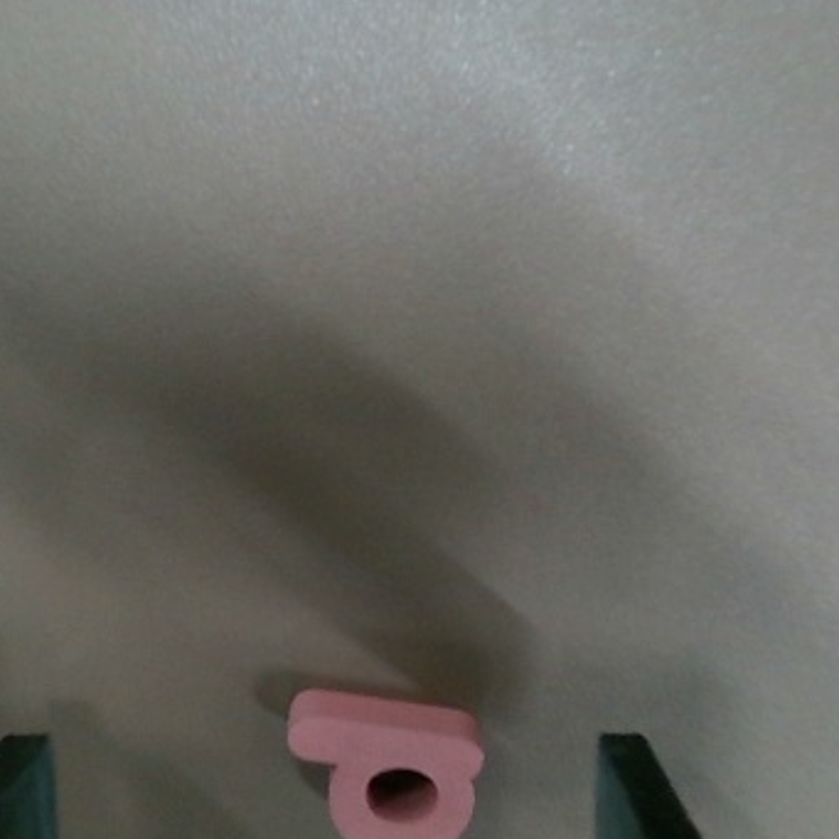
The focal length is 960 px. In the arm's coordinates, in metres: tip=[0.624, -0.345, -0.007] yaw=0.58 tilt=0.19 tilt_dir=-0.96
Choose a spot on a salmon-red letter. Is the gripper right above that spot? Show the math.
Salmon-red letter: at (385, 766)
Where the gripper would land: (326, 757)
Gap right in the image: about 0.009 m
Gap up in the image: about 0.003 m
Image right, in the arm's axes = (cos(yaw), sin(yaw)) = (cos(0.58), sin(0.58)) = (0.836, 0.548)
Image up, in the arm's axes = (-sin(yaw), cos(yaw)) = (-0.548, 0.836)
Move = gap right * image right + gap up * image up = 0.009 * (0.836, 0.548) + 0.003 * (-0.548, 0.836) = (0.006, 0.007) m
Target = tip + move = (0.624, -0.345) + (0.006, 0.007) = (0.630, -0.338) m
Distance to move = sqrt(0.006^2 + 0.007^2) = 0.009 m
Lined up (within 0.02 m)? 0.009 < 0.02, so yes
